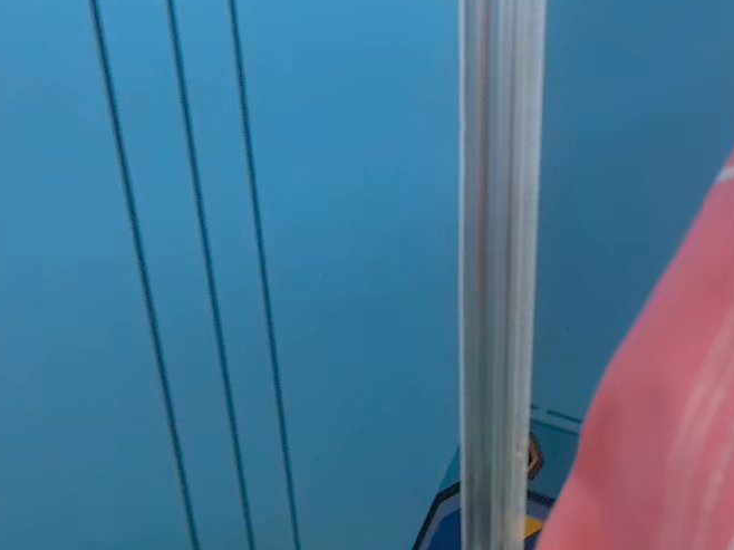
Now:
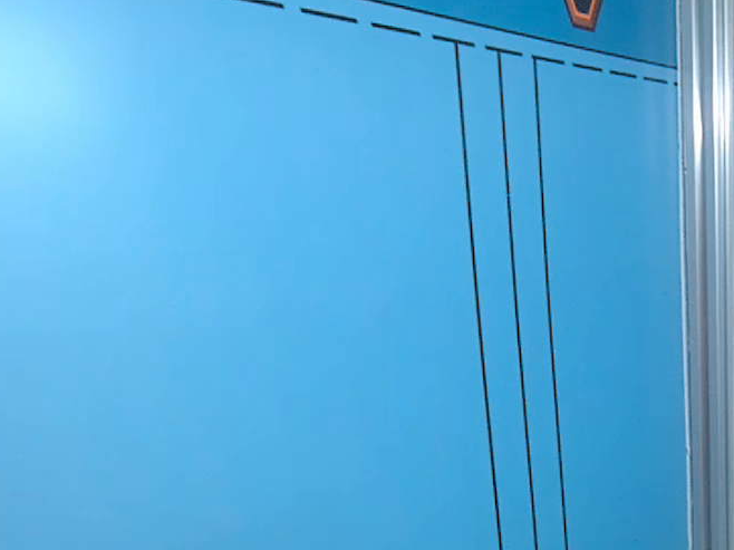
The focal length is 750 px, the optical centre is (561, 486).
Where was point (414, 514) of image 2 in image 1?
out of view
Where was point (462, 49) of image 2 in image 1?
out of view
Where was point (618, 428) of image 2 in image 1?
out of view
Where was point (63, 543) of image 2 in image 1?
out of view
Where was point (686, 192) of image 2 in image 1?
out of view
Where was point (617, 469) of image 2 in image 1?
out of view
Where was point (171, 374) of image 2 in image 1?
out of view
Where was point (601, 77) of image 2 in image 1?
out of view
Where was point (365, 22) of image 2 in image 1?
out of view
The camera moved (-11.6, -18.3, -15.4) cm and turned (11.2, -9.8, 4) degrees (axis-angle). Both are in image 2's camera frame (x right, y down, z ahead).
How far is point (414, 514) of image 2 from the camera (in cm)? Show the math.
In image 1: out of view, so can't triangulate
Estimated depth ≈ 48.8 cm
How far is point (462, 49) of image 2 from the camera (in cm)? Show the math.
In image 1: out of view, so can't triangulate
Estimated depth ≈ 47.1 cm
